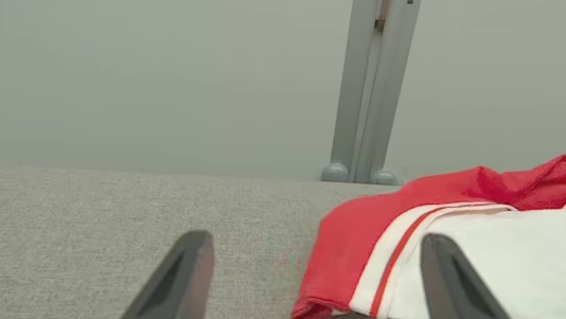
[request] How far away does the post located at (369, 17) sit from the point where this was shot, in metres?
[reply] approx. 0.668 m
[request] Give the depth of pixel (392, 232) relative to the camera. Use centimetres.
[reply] approx. 26.0 cm
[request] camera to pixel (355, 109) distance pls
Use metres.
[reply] approx. 0.719 m
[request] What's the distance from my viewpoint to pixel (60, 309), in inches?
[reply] approx. 9.9 in
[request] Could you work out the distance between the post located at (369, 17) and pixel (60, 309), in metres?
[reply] approx. 0.532 m
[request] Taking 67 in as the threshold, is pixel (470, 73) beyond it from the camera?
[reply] no
